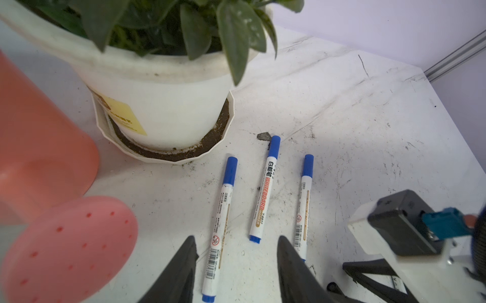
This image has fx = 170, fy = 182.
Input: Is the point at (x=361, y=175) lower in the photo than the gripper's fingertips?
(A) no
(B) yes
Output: A
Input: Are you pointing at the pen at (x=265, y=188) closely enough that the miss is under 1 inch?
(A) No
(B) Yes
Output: A
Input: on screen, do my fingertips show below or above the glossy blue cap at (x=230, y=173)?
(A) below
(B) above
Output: A
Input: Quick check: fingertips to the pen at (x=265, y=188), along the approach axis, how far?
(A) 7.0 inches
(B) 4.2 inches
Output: B
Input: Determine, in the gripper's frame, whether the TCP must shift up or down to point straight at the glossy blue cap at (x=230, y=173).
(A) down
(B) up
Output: A
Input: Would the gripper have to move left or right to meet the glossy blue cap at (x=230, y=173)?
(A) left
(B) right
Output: A
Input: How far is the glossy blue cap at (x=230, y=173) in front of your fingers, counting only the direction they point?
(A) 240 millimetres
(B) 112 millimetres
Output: B
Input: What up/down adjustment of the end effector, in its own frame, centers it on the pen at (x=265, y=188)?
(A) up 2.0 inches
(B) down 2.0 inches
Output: B
